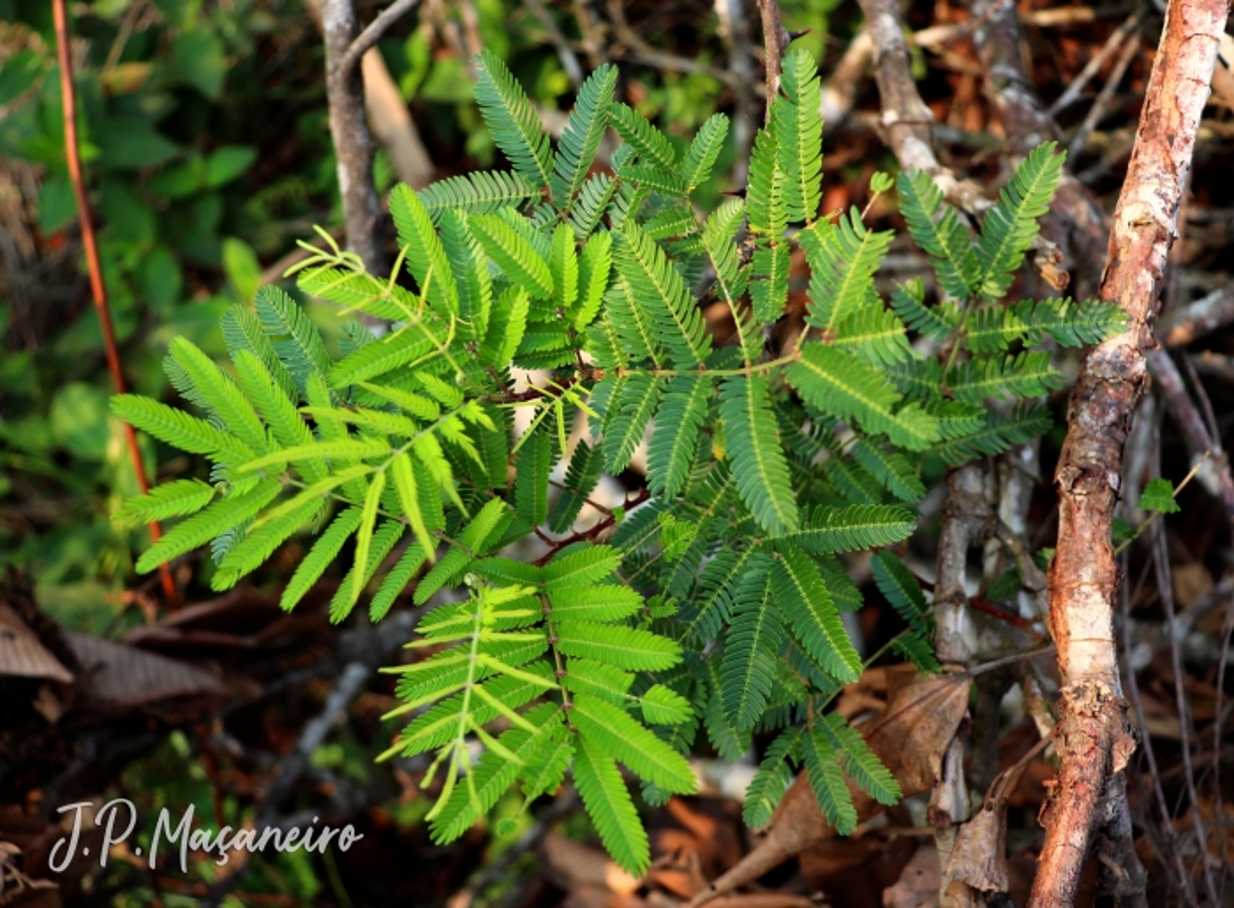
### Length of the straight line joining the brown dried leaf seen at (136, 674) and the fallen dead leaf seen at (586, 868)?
0.167 meters

